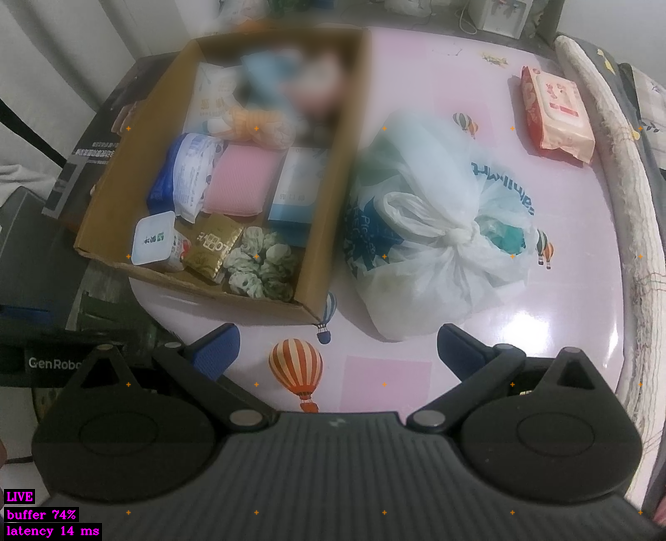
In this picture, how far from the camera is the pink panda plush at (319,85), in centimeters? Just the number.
38.8
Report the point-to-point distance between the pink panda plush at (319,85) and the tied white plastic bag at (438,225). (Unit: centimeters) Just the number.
28.2
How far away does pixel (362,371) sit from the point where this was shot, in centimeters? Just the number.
33.3
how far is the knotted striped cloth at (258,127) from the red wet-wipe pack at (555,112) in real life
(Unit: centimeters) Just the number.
49.2
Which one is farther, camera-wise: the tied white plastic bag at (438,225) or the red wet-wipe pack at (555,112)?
red wet-wipe pack
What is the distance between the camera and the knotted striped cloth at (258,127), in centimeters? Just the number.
38.2
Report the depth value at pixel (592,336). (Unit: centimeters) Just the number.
32.5
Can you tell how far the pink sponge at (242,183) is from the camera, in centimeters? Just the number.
38.5
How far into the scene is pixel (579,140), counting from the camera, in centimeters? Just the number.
37.1
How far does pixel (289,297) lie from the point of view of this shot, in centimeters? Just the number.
33.8
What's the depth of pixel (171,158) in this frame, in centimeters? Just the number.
38.5
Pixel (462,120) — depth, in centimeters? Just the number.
46.3
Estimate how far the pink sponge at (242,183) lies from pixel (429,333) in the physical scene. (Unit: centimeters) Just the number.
29.7
